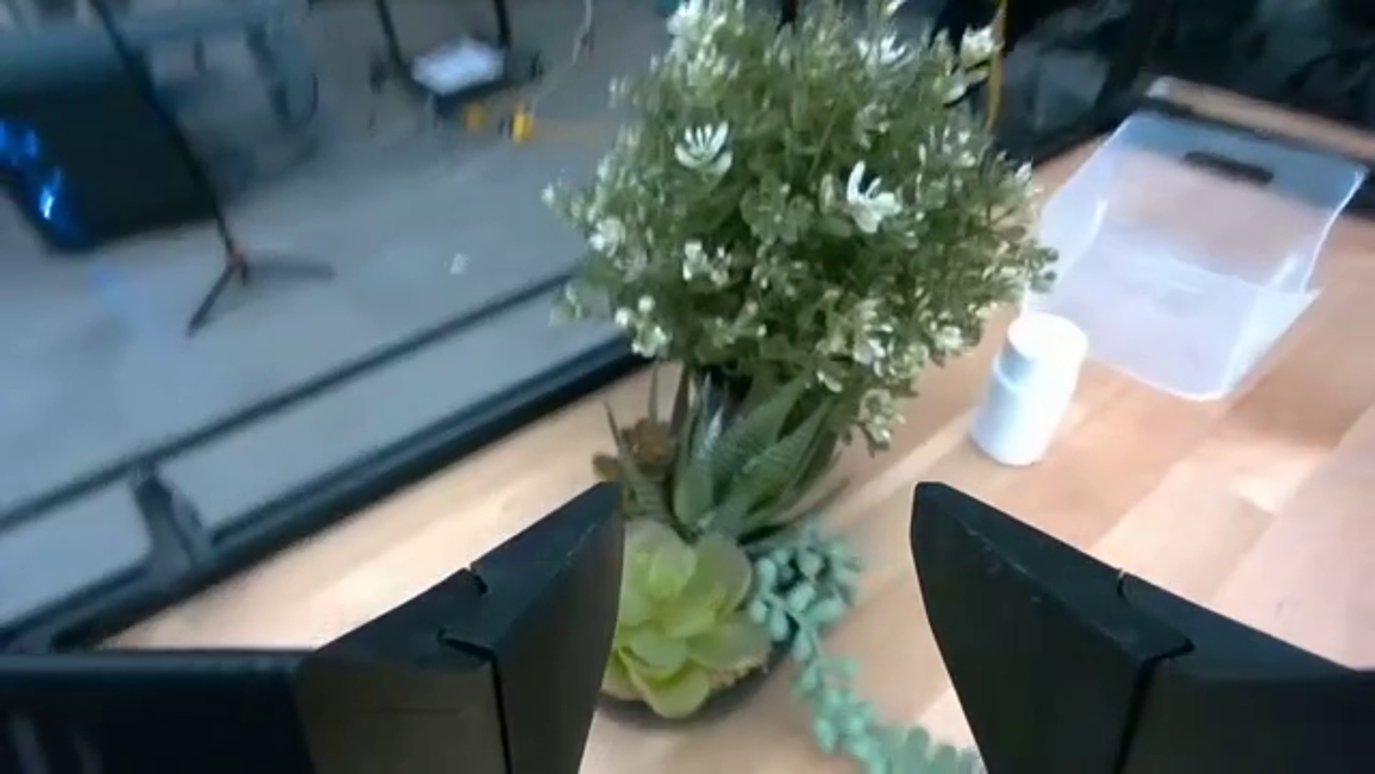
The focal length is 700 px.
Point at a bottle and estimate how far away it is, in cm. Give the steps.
Location: (1034, 379)
Edge pixels: (1002, 463), (1056, 316)
Span in the image = sqrt((1056 - 1002)^2 + (463 - 316)^2) = 157 px
True span ≈ 8.1 cm
Distance = focal length * true span / span in the image = 700 * 8.1 / 157 = 36.1 cm
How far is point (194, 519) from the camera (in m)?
0.346
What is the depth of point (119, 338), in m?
1.837
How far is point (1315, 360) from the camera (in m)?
0.426
